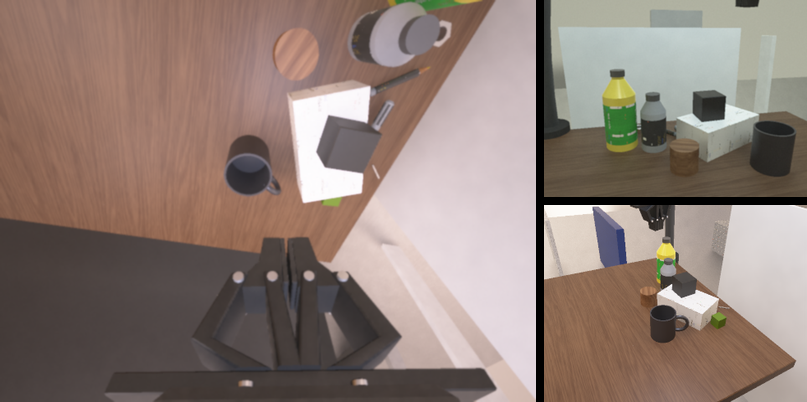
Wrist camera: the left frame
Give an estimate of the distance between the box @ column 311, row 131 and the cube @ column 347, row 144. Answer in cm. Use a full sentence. Measured point to point, the box @ column 311, row 131 and the cube @ column 347, row 144 are 6.3 cm apart.
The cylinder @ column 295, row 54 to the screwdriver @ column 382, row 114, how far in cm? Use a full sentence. The Euclidean distance from the cylinder @ column 295, row 54 to the screwdriver @ column 382, row 114 measures 17.2 cm.
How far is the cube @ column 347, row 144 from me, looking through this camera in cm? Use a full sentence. The camera depth at the cube @ column 347, row 144 is 26.6 cm.
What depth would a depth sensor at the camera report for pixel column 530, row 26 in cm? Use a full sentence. Along the camera's viewing axis, pixel column 530, row 26 is 54.8 cm out.
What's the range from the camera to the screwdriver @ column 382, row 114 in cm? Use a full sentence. The depth of the screwdriver @ column 382, row 114 is 34.9 cm.
